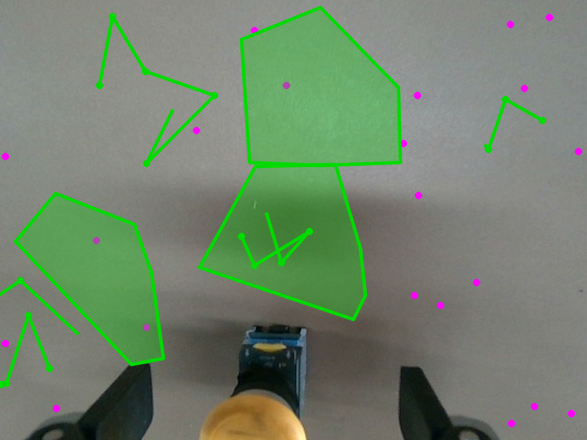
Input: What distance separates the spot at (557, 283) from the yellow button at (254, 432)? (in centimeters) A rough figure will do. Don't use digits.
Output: Seventeen centimetres
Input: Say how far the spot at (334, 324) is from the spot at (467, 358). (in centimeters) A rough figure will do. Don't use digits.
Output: Seven centimetres
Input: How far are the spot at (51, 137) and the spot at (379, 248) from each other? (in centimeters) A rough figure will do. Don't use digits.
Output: Eighteen centimetres
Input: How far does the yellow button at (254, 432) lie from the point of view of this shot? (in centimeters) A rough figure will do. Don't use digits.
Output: Fifteen centimetres
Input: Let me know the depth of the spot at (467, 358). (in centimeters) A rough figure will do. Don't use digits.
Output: Twenty-two centimetres
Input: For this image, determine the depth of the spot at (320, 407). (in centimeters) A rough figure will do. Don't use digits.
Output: Twenty-three centimetres
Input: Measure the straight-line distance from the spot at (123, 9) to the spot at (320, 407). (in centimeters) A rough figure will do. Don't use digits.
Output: Twenty-three centimetres
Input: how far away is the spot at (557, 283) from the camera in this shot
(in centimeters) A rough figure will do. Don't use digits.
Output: Twenty-one centimetres
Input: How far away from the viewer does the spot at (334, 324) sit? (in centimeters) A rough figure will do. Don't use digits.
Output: Twenty-two centimetres
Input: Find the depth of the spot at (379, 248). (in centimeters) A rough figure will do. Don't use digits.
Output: Twenty-one centimetres
